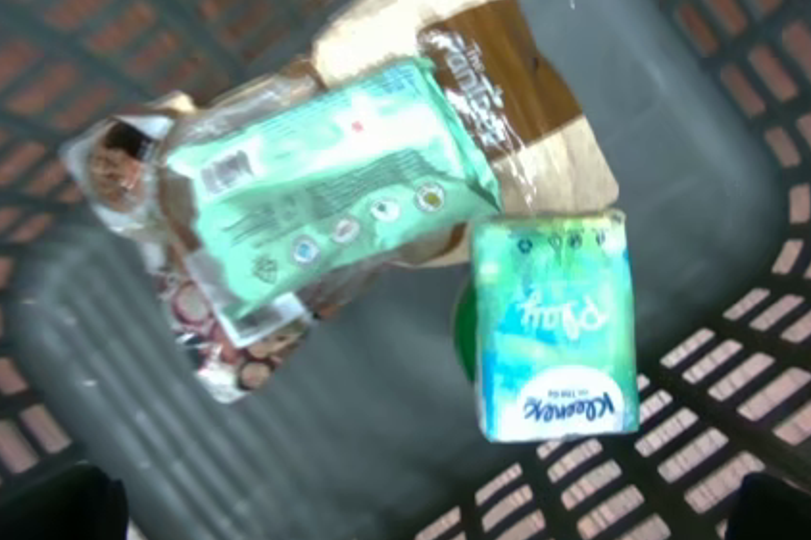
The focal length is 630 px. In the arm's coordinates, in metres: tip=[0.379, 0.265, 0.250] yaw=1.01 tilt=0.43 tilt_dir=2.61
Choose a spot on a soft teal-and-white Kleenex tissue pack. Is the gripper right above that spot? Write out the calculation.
Soft teal-and-white Kleenex tissue pack: pixel (552, 268)
Going straight down, the gripper lands at: (418, 338)
Offset right in the image ≈ 0.043 m
Offset up in the image ≈ 0.037 m
Image right, in the arm's axes = (cos(yaw), sin(yaw)) = (cos(1.01), sin(1.01)) = (0.532, 0.847)
Image up, in the arm's axes = (-sin(yaw), cos(yaw)) = (-0.847, 0.532)
Move = offset right × image right + offset up × image up = 0.043 × (0.532, 0.847) + 0.037 × (-0.847, 0.532) = (-0.008, 0.056) m
Target = tip + move = (0.379, 0.265) + (-0.008, 0.056) = (0.371, 0.321) m
Distance to move = √((-0.008)² + 0.056²) = 0.057 m
Lined up (within 0.02 m)? 0.057 ≥ 0.02, so no
